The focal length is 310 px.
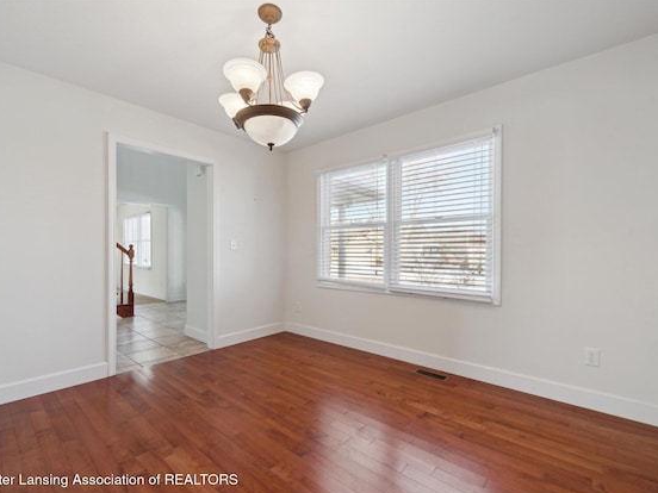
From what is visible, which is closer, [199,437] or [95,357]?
[199,437]

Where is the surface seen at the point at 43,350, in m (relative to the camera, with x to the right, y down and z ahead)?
(-2.38, 0.87, 2.46)

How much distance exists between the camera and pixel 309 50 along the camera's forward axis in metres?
2.27

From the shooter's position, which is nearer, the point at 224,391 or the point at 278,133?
the point at 278,133

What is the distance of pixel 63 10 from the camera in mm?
1818

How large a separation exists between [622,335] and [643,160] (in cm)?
124

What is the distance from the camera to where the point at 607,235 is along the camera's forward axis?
241 centimetres

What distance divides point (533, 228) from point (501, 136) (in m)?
0.85

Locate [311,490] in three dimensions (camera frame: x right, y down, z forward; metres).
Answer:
(-0.09, 1.21, 1.54)

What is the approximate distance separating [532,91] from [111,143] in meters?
3.76

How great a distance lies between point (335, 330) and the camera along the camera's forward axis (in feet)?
13.2

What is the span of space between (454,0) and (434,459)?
2663 millimetres

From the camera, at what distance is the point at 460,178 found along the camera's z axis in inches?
120

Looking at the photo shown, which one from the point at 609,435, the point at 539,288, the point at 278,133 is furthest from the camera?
the point at 539,288

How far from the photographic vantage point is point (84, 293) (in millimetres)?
2697

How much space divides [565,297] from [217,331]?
137 inches

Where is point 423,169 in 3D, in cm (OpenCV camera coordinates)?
(96, -79, 329)

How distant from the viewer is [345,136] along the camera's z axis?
13.0 ft

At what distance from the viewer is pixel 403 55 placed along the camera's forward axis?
2.38m

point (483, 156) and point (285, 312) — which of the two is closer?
point (483, 156)

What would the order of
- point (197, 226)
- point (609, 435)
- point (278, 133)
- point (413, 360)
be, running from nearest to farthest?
point (278, 133), point (609, 435), point (413, 360), point (197, 226)

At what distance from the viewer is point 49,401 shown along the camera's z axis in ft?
7.56

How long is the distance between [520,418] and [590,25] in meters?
2.68
